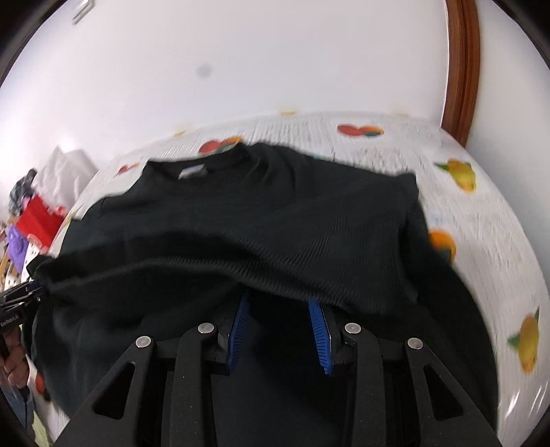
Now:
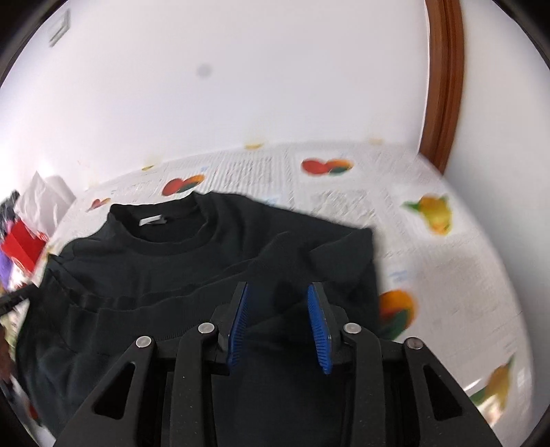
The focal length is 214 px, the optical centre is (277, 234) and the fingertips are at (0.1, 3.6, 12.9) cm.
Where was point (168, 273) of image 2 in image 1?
[215, 213]
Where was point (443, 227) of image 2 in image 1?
[469, 185]
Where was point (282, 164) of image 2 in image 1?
[318, 127]
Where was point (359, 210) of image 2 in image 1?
[396, 164]
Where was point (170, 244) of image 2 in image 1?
[215, 189]
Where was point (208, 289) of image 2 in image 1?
[258, 227]
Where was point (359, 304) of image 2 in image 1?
[410, 237]
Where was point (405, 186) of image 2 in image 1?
[432, 151]
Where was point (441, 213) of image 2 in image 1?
[466, 174]
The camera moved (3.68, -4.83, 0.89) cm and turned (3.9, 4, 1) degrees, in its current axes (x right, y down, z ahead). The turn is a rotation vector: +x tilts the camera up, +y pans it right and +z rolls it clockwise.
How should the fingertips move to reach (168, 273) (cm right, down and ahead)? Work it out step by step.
In image 1: (215, 213)
Lens distortion: too large to triangulate
Depth ≈ 20.7 cm
Right of the camera ≈ -11.9 cm
Down from the camera ≈ 4.3 cm
From the fingertips = (right, down, depth) − fingertips = (-11.9, 4.3, 20.7) − (0.1, 3.6, 12.9) = (-12.0, 0.7, 7.8) cm
Would the fingertips close on that exact spot? no
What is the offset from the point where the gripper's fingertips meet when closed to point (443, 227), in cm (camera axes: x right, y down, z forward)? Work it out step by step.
In image 1: (469, 185)
Lens distortion: too large to triangulate
Depth ≈ 21.6 cm
Right of the camera ≈ 21.6 cm
Down from the camera ≈ -1.0 cm
From the fingertips = (right, down, depth) − fingertips = (21.6, -1.0, 21.6) − (0.1, 3.6, 12.9) = (21.5, -4.6, 8.7) cm
Would the fingertips close on that exact spot? no
